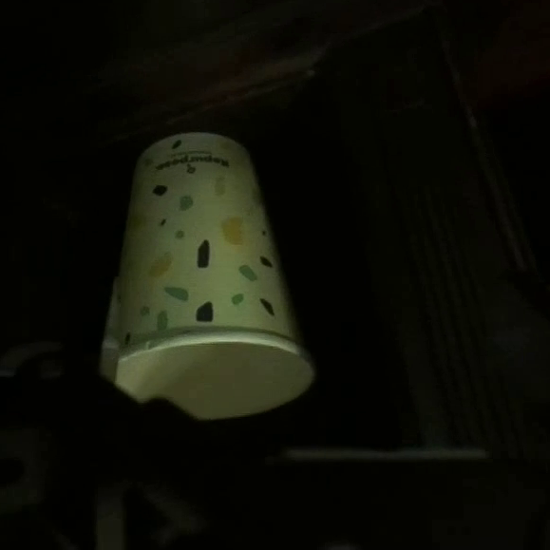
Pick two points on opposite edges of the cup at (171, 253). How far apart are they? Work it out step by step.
True size ~ 12.8 cm
Endpoints: (141, 153), (222, 418)
Apparent size = sqrt((222 - 141)**2 + (418 - 153)**2) = 277 px
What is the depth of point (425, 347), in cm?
21.7
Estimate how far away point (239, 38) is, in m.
0.293
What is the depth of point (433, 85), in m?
0.263
